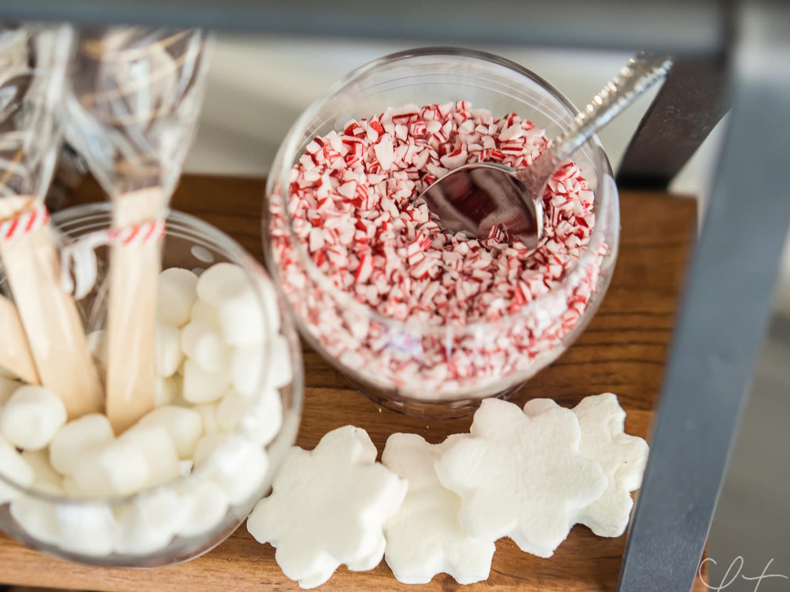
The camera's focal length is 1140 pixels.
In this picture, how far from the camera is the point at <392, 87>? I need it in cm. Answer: It's 35.2 cm away.
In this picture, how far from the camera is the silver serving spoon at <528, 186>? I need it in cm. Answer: It's 32.6 cm away.
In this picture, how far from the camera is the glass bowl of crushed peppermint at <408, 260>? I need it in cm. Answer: It's 31.7 cm away.
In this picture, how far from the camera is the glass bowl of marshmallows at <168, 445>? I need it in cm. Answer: It's 30.2 cm away.
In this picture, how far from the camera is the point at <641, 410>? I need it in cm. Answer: It's 35.4 cm away.
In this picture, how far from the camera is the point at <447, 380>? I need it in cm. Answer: It's 30.5 cm away.
